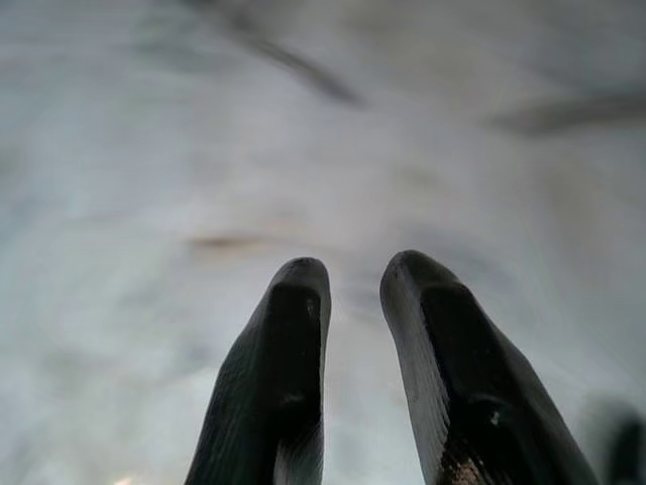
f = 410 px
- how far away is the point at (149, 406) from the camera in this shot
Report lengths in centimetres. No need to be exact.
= 89
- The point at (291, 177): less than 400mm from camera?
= no
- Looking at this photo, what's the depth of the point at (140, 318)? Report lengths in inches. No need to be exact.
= 38
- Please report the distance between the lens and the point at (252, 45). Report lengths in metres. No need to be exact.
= 1.10
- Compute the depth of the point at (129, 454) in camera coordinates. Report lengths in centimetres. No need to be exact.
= 88
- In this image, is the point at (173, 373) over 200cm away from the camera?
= no
